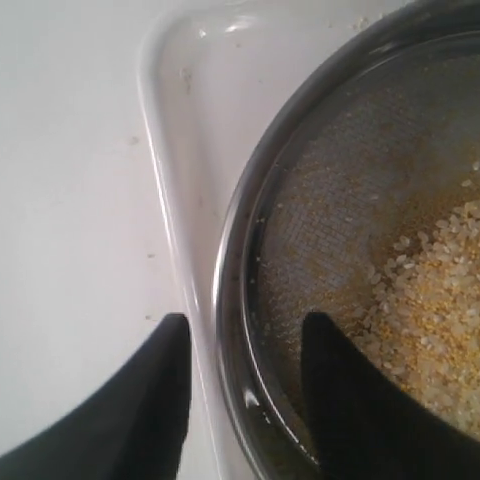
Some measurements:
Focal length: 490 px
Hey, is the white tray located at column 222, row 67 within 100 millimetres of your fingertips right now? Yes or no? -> no
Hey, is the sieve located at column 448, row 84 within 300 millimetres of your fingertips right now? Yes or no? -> yes
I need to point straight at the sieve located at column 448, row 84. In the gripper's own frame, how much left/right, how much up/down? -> 79 millimetres right, 53 millimetres up
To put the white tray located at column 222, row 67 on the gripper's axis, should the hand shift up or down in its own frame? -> up
